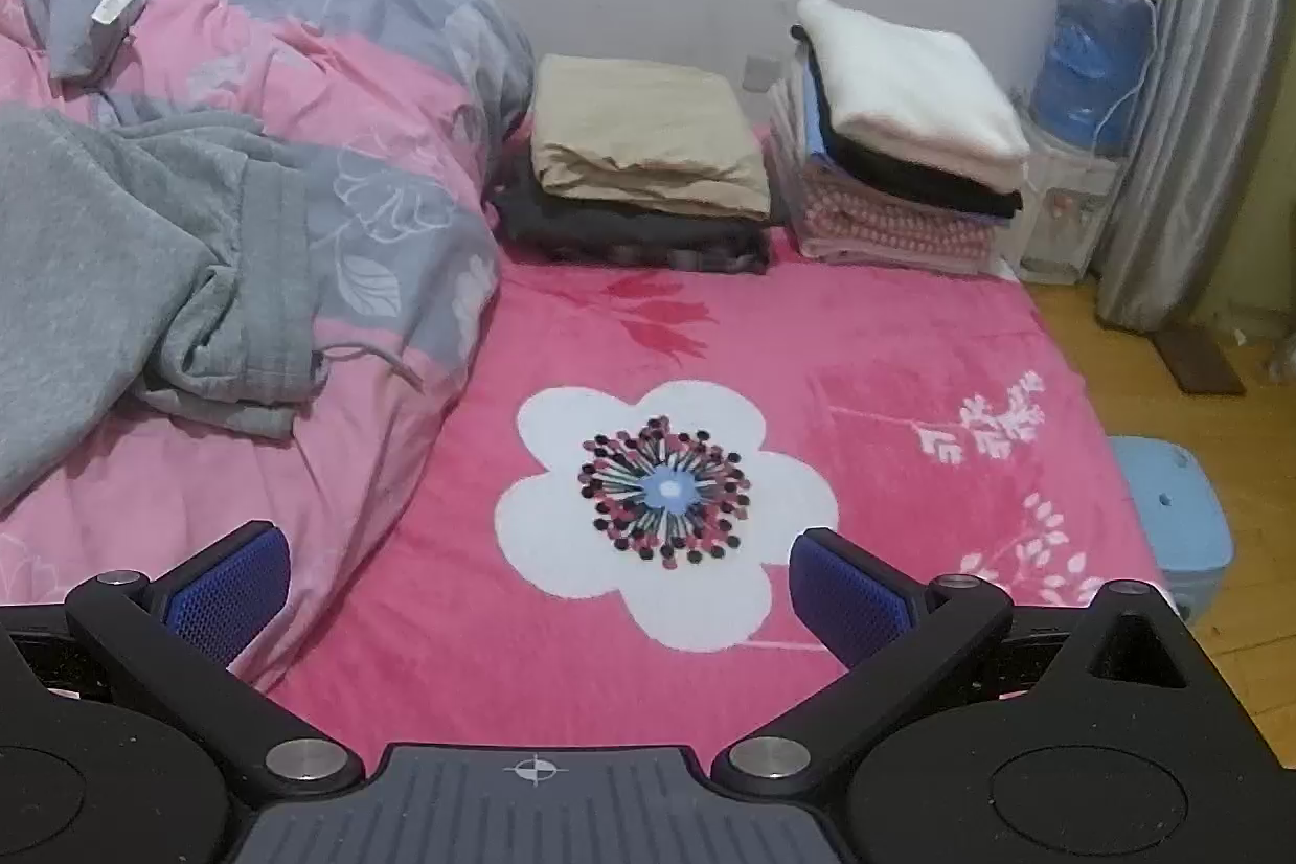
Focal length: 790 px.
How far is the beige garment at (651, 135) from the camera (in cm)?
79.7
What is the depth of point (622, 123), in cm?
75.9
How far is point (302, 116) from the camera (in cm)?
58.2
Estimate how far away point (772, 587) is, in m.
0.51
